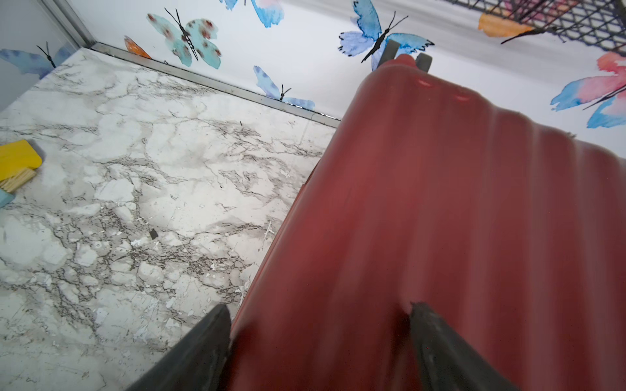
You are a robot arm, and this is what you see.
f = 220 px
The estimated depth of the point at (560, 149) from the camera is 144 mm.
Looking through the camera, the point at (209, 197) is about 341 mm away.
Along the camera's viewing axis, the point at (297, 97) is 448 mm out.
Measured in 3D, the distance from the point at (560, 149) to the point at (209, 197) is 381 mm.
